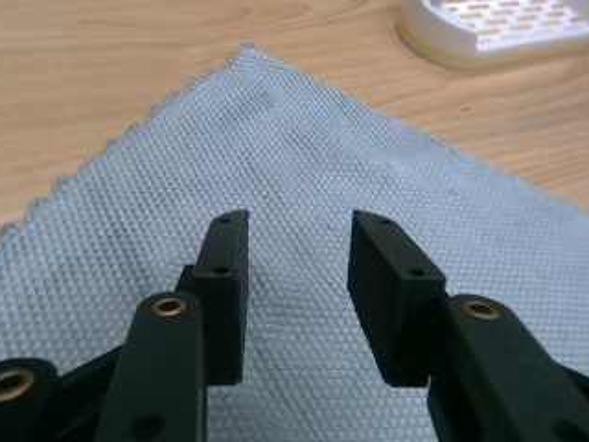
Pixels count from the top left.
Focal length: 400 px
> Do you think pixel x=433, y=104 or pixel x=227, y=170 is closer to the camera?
pixel x=227, y=170
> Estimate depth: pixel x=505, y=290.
17.2 cm
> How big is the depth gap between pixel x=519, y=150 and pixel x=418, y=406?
9.2 cm
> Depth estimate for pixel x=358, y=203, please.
18.2 cm
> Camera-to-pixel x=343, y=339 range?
14.8 cm
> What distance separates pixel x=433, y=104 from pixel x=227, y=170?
13.1 cm
